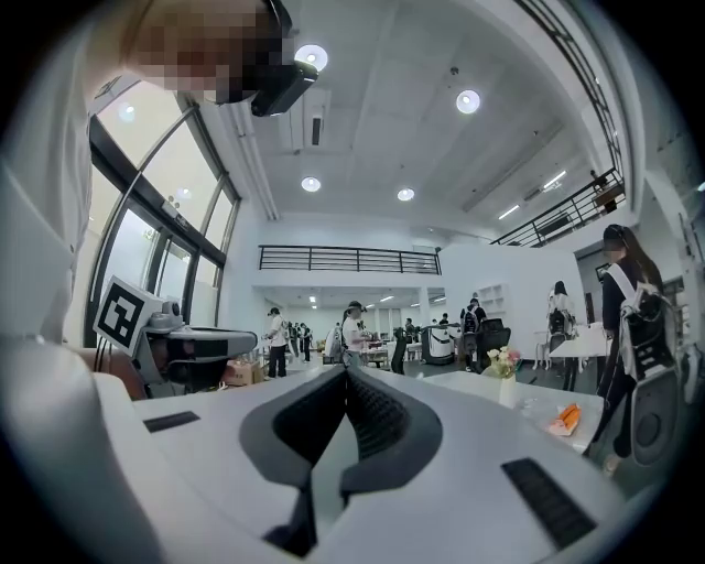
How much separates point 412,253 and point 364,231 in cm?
190.1

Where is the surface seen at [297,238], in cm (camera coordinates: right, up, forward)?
(-163.3, 150.0, 508.0)

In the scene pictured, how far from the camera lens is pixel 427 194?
5624 millimetres

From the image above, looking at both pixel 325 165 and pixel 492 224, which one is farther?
pixel 492 224

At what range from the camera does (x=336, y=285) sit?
4668 millimetres

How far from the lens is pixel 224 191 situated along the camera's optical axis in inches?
124.69

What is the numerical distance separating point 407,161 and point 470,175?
2.516 metres

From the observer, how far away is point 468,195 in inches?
211.67

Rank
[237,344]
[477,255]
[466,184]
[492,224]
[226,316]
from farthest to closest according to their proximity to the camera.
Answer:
[492,224], [466,184], [477,255], [226,316], [237,344]

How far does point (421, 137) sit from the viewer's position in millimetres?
3422

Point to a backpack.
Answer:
[628, 321]

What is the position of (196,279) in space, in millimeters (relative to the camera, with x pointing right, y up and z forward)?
(-2996, 120, 2587)

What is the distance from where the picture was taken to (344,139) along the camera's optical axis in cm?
362.6

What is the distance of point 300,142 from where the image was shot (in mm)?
3104

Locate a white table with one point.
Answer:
(529,387)

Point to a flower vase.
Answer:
(506,365)

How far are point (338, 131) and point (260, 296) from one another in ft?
17.290

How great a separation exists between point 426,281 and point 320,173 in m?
4.978

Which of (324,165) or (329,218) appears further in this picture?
(329,218)

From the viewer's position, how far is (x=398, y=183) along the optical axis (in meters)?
5.174
